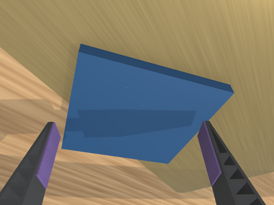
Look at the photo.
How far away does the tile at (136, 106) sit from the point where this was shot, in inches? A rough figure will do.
5
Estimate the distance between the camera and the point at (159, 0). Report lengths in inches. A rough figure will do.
4
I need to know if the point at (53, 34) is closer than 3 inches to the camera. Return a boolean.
false
